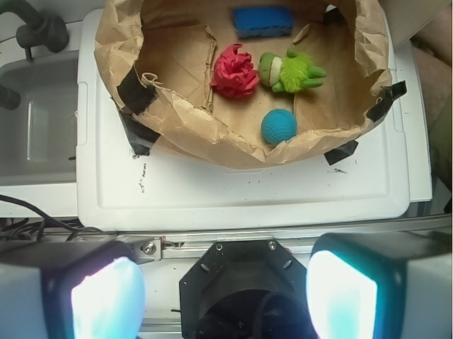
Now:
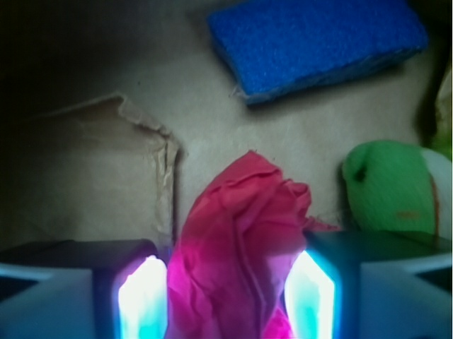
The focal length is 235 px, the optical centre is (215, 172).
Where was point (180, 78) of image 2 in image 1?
[221, 26]
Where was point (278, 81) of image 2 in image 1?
[245, 29]
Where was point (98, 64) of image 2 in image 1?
[199, 17]
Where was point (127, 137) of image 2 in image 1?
[204, 37]
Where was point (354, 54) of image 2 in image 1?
[266, 25]
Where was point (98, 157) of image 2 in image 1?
[194, 42]
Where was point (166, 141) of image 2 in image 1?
[214, 40]
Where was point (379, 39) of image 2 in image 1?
[274, 23]
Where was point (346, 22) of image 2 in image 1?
[266, 17]
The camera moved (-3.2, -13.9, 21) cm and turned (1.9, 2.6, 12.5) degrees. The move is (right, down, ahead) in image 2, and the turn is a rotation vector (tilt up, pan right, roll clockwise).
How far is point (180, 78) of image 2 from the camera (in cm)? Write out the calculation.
In image 1: (221, 26)
Lens distortion: too large to triangulate
Estimated depth ≈ 8.6 cm
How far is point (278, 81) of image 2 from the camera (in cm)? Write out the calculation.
In image 1: (245, 29)
Lens distortion: too large to triangulate
Estimated depth ≈ 6.8 cm
